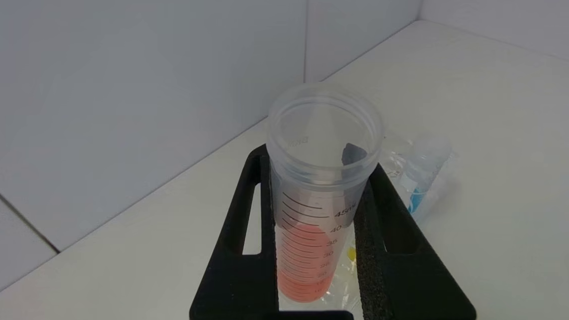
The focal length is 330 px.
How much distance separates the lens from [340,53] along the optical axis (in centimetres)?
57.4

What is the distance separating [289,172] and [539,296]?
13.64 inches

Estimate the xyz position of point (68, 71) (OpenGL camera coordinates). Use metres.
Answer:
(-0.179, 0.073, -0.267)

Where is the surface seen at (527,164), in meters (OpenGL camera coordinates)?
(0.324, -0.006, -0.430)

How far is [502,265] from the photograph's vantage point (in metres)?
0.330

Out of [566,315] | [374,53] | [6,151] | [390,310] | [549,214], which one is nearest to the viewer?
[390,310]

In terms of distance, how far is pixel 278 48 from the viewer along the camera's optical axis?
0.449 m

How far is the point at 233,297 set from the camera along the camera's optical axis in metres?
0.068

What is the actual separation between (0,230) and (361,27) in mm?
577

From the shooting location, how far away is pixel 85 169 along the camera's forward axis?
0.322 metres

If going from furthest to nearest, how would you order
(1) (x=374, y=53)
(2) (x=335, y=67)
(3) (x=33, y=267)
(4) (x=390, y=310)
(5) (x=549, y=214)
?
(1) (x=374, y=53), (2) (x=335, y=67), (5) (x=549, y=214), (3) (x=33, y=267), (4) (x=390, y=310)

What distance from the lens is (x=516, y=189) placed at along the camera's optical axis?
1.316ft

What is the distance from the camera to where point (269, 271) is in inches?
2.93

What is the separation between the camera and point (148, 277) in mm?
327

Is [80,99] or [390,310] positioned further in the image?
[80,99]

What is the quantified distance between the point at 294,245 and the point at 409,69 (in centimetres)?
56.6

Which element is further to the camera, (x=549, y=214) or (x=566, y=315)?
(x=549, y=214)

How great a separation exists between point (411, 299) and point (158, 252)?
0.331m

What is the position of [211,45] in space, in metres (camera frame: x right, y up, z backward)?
(-0.082, 0.128, -0.362)

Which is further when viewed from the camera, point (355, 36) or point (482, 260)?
point (355, 36)

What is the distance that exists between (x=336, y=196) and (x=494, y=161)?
1.410 feet

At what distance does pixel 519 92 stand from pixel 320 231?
59.7cm

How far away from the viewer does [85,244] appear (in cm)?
35.3
